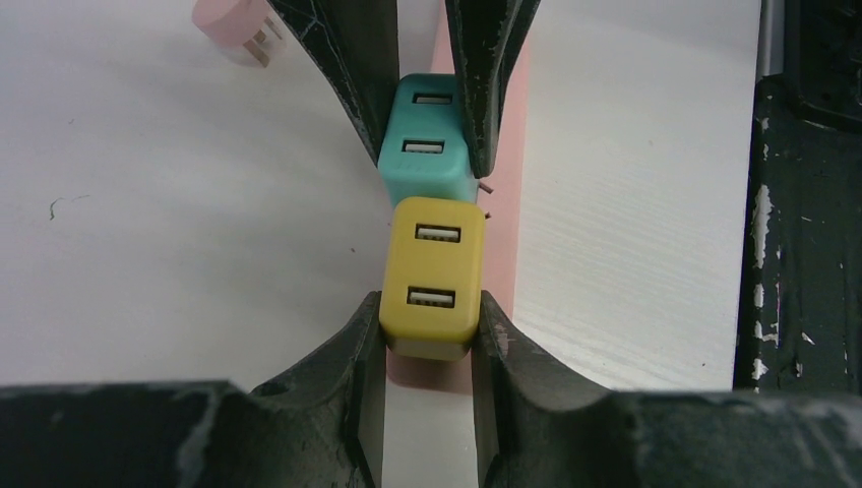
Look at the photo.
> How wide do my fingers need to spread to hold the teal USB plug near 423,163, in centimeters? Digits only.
2.3
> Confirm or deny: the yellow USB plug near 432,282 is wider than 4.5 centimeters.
no
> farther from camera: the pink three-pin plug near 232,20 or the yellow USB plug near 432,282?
pink three-pin plug
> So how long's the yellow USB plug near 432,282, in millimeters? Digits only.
43
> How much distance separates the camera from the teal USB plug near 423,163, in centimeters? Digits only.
12.3
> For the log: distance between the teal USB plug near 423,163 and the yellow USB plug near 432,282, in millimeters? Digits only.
34
